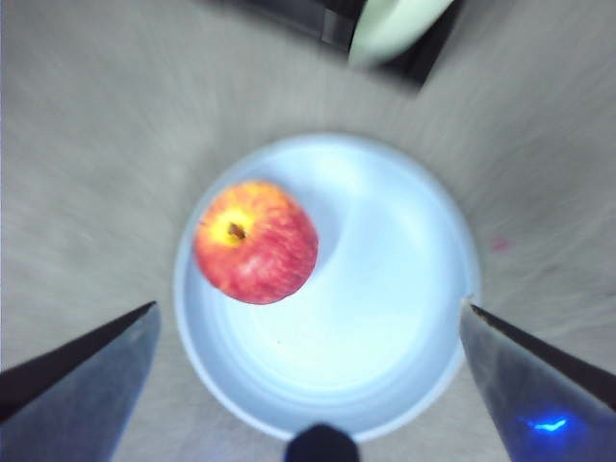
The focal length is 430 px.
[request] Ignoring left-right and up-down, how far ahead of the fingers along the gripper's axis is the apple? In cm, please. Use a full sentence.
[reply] Counting only the direction the gripper points, the apple is ahead of the jaw tips by 11.3 cm.
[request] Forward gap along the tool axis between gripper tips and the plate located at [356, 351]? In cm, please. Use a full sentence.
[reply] Along the tool axis, the plate located at [356, 351] sits beyond the tool tip by 14.1 cm.
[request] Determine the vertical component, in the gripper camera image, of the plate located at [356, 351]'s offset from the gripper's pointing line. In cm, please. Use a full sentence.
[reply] On the wrist cam picture, the plate located at [356, 351] is away from where the fingers aim, vertically, by 12.1 cm down.
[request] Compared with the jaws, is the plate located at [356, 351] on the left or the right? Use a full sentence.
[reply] The lateral correction needed for the plate located at [356, 351] is to the right.
